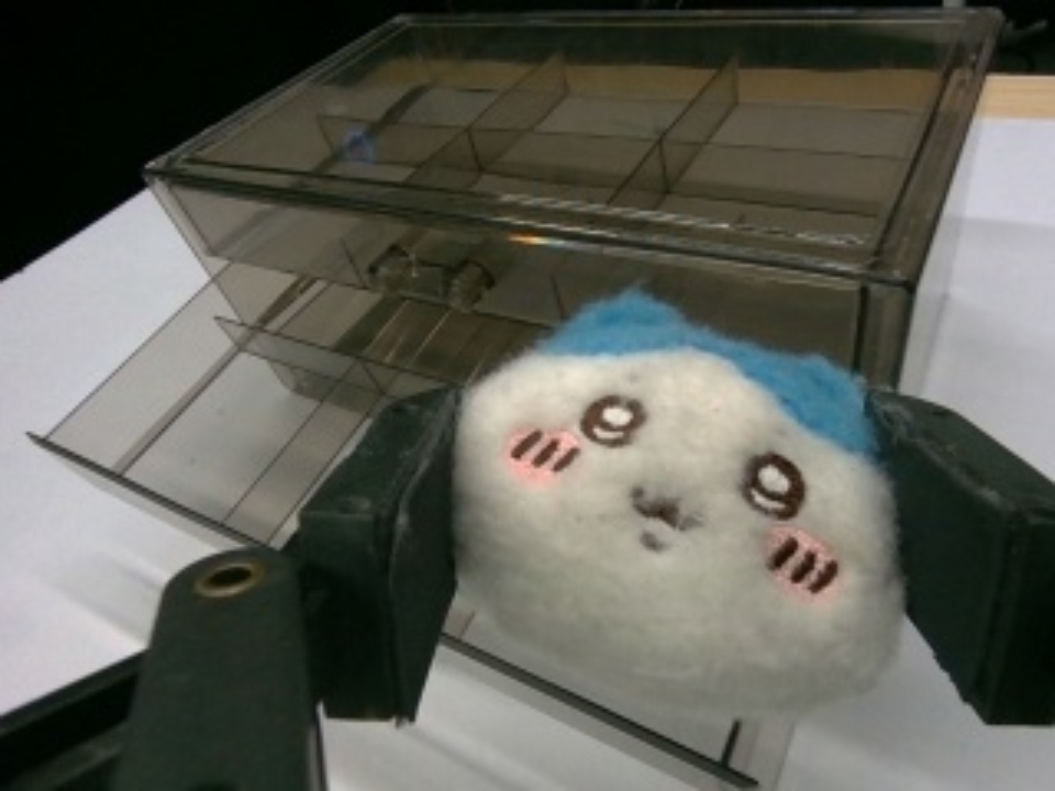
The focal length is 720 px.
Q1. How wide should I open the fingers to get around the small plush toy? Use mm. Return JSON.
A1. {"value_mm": 48}

